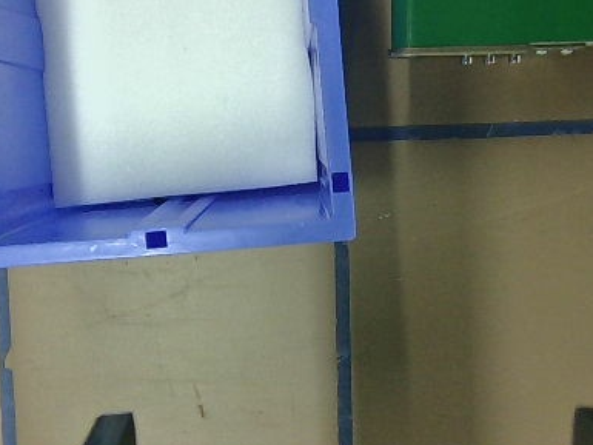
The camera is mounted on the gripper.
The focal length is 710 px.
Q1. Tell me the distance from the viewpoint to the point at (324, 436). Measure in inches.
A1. I'd say 17.5 inches.

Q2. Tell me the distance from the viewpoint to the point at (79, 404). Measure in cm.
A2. That's 44.3 centimeters.

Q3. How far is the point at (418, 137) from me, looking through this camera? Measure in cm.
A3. Maybe 41.1 centimeters.

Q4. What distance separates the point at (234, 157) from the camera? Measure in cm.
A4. Roughly 38.7 centimeters from the viewpoint.

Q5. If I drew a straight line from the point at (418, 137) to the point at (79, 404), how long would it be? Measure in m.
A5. Close to 0.260 meters.

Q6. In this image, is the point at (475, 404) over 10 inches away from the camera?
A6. yes

